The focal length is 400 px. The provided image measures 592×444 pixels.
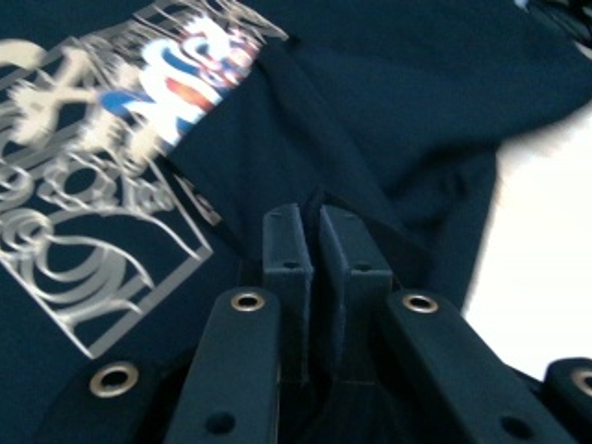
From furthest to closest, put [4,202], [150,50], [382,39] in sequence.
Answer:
1. [382,39]
2. [150,50]
3. [4,202]

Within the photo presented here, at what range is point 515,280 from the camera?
22.0cm

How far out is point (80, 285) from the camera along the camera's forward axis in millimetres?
181

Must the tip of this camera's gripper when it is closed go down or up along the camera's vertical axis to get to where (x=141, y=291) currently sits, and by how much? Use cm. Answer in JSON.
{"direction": "down", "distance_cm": 2.6}

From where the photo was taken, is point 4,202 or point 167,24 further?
point 167,24

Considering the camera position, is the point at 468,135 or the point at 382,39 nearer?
the point at 468,135

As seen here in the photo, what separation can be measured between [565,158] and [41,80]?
34.0 centimetres

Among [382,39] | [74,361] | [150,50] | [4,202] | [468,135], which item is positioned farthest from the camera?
[382,39]

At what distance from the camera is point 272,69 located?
25.2cm

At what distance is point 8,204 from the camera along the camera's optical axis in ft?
0.639

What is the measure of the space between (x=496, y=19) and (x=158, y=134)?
28.6cm

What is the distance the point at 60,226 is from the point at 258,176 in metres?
0.104

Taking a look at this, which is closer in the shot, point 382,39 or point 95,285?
point 95,285

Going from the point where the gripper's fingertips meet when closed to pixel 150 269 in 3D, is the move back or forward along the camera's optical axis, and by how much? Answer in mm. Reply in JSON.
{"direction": "forward", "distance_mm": 78}

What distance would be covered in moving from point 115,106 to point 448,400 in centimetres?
24.3

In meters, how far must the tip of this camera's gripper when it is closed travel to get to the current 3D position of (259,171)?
0.113

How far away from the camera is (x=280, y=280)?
7.9 centimetres

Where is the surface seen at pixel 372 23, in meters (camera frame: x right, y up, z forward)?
(0.059, 0.155, 0.317)

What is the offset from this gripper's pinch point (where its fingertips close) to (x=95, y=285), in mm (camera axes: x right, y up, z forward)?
(-95, -24, 69)

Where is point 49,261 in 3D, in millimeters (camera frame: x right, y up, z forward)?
(-118, -19, 184)

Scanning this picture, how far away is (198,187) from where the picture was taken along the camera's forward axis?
0.691 feet

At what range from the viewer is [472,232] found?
0.210 m

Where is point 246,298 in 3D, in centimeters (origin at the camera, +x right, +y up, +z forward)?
(-0.9, -1.4, 7.4)

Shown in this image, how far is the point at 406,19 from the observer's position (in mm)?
324

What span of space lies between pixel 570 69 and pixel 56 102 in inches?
13.66

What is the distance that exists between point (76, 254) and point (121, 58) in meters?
0.142

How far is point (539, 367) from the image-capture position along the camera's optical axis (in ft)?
0.648
